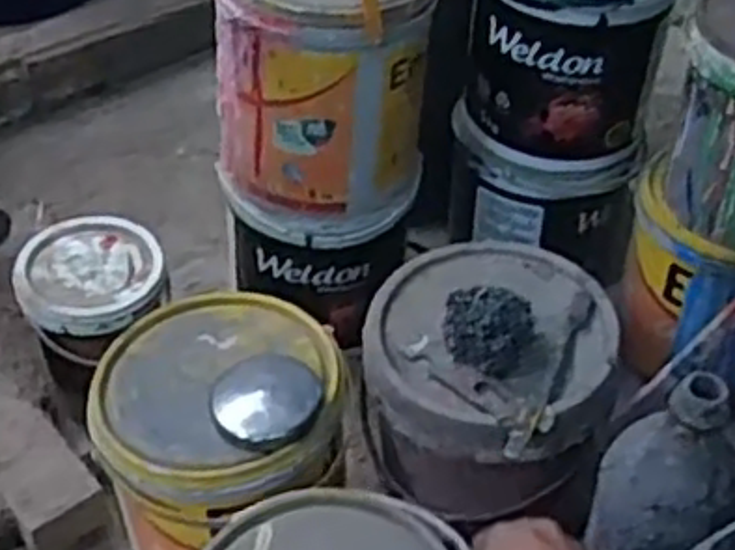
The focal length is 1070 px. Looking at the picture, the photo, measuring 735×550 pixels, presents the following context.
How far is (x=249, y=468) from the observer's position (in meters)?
0.734

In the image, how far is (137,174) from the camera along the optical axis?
4.287 ft

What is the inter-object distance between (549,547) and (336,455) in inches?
10.02

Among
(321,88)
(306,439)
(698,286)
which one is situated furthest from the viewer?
(698,286)

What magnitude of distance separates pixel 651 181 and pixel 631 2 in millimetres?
169

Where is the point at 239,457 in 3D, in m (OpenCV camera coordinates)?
(-0.086, 0.123, 0.739)

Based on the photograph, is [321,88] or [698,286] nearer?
[321,88]

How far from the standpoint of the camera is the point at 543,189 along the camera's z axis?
972mm

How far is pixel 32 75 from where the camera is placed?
4.452ft

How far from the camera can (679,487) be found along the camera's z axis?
649 millimetres

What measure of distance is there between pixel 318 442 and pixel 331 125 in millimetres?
260

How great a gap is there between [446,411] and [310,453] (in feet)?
0.325

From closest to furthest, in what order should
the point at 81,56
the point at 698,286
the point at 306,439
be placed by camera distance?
the point at 306,439 → the point at 698,286 → the point at 81,56

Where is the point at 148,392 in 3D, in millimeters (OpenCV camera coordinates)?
(-157, 84, 786)

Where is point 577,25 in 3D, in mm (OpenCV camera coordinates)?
(169, -201, 847)

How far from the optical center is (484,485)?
0.804m

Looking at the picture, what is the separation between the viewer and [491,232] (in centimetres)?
104.3

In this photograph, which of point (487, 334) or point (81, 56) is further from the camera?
point (81, 56)

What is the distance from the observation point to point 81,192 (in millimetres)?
1298

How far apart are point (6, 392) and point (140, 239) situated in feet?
0.588

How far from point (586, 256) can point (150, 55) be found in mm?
681

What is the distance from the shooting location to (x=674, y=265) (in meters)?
0.928
